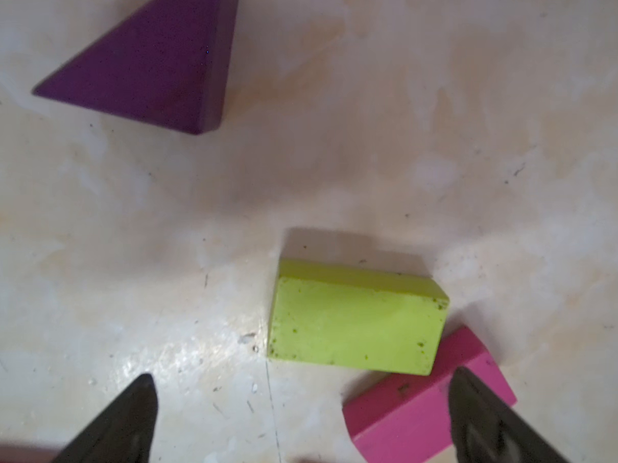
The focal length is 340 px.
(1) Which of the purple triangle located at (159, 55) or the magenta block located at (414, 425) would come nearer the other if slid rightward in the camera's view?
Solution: the purple triangle
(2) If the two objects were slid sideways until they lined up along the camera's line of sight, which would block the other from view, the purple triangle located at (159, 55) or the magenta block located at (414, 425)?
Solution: the purple triangle
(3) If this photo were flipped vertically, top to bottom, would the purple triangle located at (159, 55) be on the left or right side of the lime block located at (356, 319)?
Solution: left
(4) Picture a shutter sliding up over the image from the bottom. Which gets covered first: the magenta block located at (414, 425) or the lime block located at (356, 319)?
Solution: the magenta block
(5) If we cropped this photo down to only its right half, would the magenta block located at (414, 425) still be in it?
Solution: yes
